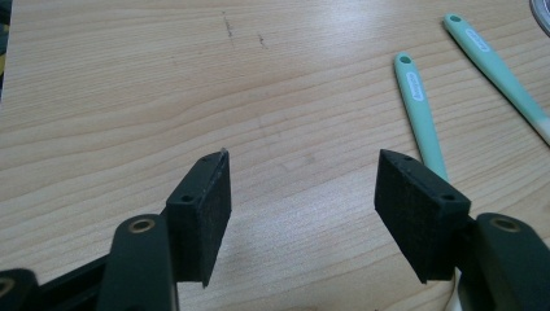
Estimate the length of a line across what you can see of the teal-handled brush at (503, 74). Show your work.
Real size ≈ 1.5 cm
Edge pixels: (493, 83), (509, 69)
Apparent size = √((509 - 493)² + (83 - 69)²) = 21 px
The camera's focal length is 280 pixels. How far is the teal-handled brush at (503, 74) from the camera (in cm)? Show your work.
Depth = focal length · real size / apparent size = 280 · 1.5 / 21 = 20.0 cm
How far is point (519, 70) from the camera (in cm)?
20.3
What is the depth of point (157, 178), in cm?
15.4
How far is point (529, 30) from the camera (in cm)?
22.4
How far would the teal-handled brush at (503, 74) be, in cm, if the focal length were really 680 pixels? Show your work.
Depth = focal length · real size / apparent size = 680 · 1.5 / 21 = 48.6 cm
